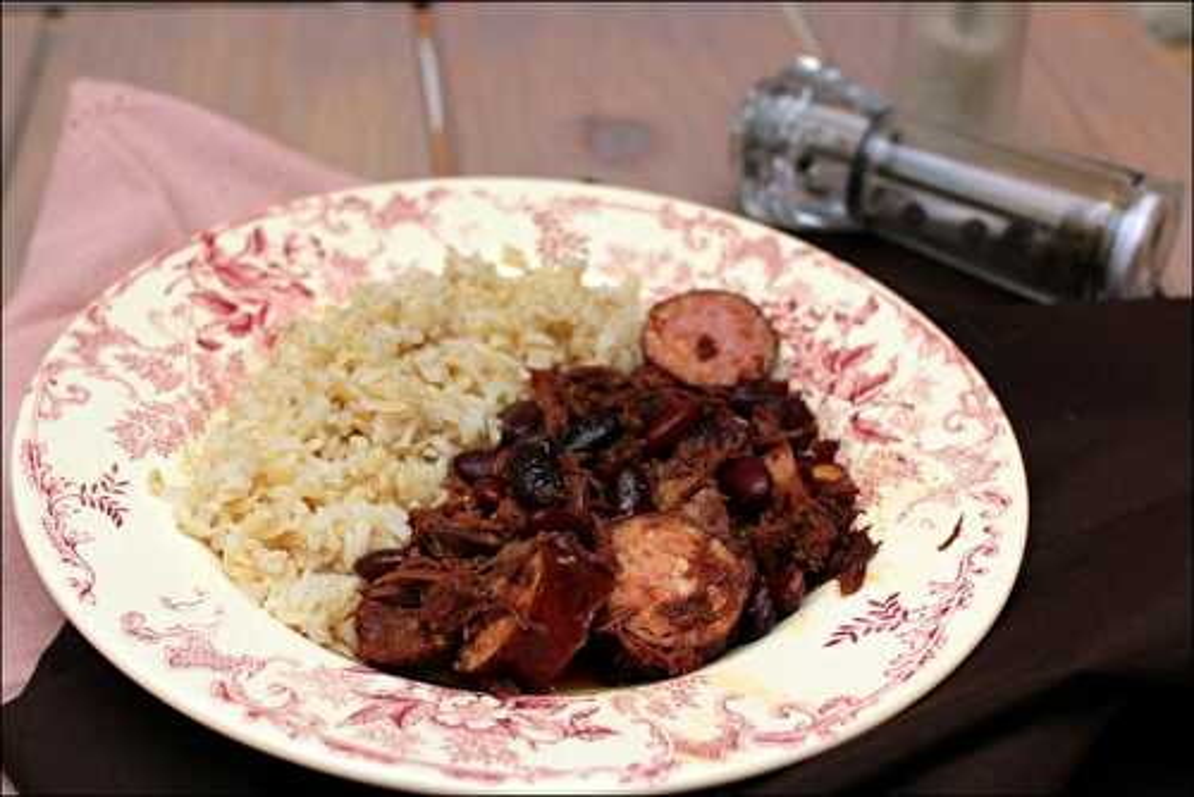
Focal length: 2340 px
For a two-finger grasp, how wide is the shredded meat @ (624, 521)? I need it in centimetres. 7.6 centimetres.
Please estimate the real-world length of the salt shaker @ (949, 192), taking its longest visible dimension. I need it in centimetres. 13.7 centimetres.
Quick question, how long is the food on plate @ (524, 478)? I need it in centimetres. 16.0 centimetres.
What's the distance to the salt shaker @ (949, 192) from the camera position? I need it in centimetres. 71.6 centimetres.
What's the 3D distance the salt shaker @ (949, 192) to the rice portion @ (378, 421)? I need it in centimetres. 22.8 centimetres.
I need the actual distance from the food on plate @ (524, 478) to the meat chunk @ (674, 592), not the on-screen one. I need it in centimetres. 5.1 centimetres.
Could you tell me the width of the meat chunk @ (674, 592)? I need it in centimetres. 3.6 centimetres.
